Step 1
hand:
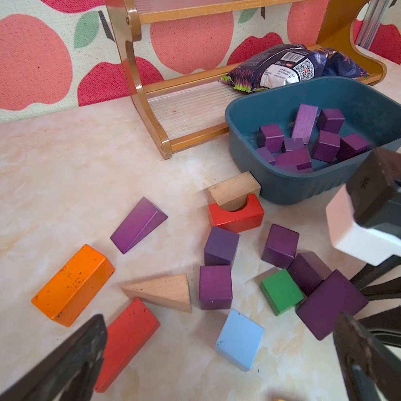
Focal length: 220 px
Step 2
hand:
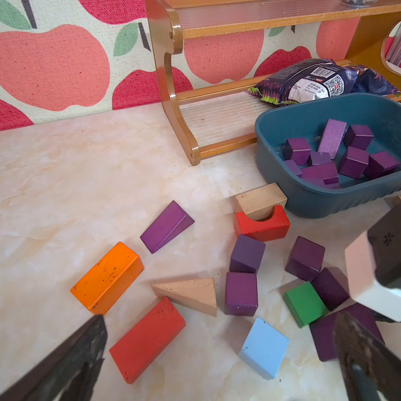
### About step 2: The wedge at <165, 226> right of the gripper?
No.

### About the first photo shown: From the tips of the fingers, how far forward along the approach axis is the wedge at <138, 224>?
Around 5.9 inches forward.

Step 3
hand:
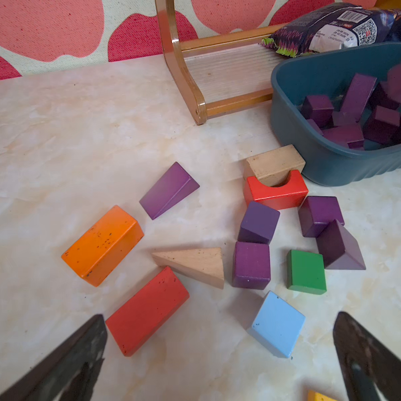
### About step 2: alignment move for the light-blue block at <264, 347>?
Shift it 1.5 inches right and 3.7 inches down.

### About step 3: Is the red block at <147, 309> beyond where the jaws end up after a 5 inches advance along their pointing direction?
No.

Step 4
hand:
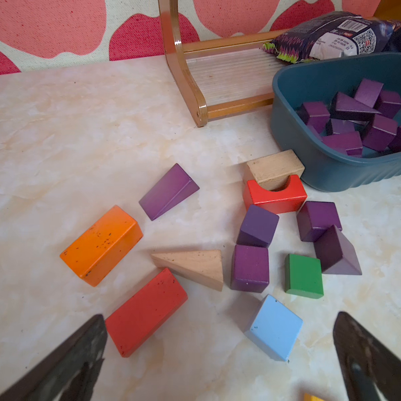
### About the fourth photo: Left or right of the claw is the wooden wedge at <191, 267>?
Confirmed: left.

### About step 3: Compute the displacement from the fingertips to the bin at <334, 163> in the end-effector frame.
4.6 inches right, 0.6 inches up and 5.9 inches forward.

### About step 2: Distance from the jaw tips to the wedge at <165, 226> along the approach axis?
Approx. 6.3 inches.

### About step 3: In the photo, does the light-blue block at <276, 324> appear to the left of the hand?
No.

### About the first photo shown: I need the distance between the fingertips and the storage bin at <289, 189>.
That's about 7.4 inches.

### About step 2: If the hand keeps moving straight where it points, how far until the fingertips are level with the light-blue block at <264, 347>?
Around 1.8 inches to go.

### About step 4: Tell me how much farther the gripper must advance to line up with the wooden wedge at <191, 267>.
The wooden wedge at <191, 267> is 3.0 inches ahead.

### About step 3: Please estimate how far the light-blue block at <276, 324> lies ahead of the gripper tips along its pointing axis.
The light-blue block at <276, 324>: 1.6 inches.

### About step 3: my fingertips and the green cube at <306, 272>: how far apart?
Roughly 5.0 inches.

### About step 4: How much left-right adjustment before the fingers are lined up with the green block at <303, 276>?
Maybe 3.0 inches right.

